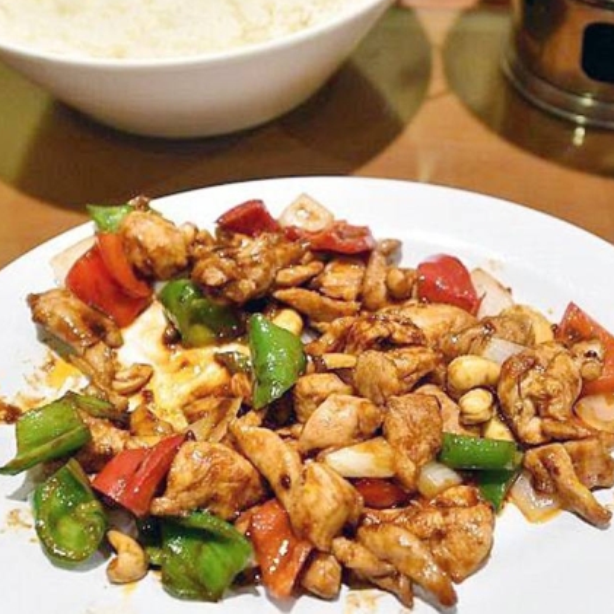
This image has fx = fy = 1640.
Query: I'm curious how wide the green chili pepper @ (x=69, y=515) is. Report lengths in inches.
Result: 0.9 in.
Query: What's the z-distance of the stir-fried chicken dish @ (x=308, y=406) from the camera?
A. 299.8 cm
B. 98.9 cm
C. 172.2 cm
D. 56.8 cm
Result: D. 56.8 cm
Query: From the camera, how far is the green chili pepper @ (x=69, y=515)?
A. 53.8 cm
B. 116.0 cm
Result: A. 53.8 cm
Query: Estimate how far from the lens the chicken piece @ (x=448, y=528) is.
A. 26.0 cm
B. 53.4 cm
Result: B. 53.4 cm
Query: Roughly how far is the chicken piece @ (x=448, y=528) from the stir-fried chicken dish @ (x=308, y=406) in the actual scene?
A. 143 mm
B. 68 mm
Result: B. 68 mm
